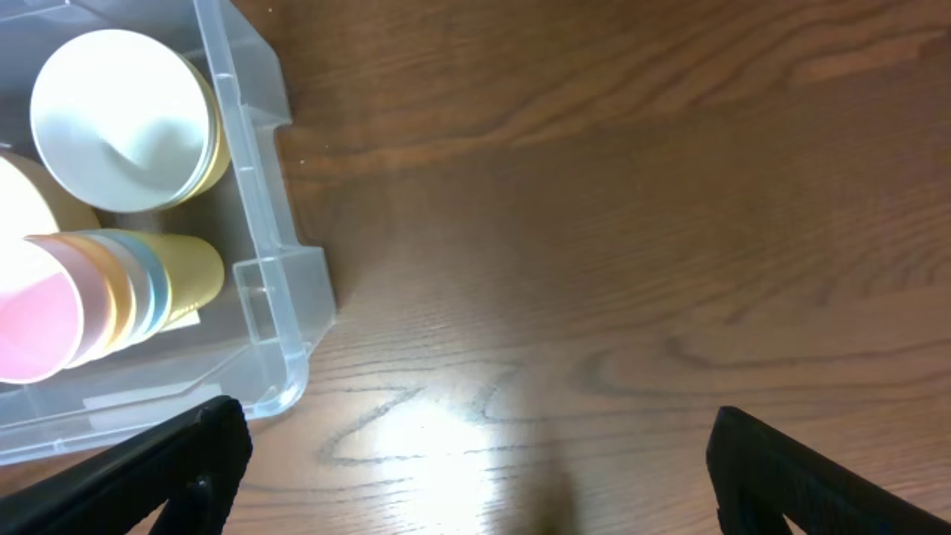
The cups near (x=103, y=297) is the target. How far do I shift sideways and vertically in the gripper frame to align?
The alignment correction needed for the cups near (x=103, y=297) in the gripper's frame is 19.8 cm to the left and 5.1 cm down.
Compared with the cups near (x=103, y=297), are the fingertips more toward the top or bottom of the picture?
The fingertips are closer to the bottom edge than the cups near (x=103, y=297).
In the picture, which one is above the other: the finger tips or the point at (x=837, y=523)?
In the picture, the finger tips are above the point at (x=837, y=523).
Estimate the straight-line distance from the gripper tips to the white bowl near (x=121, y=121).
The fingertips are 37.9 cm from the white bowl near (x=121, y=121).
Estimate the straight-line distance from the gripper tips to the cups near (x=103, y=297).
The fingertips are 25.4 cm from the cups near (x=103, y=297).
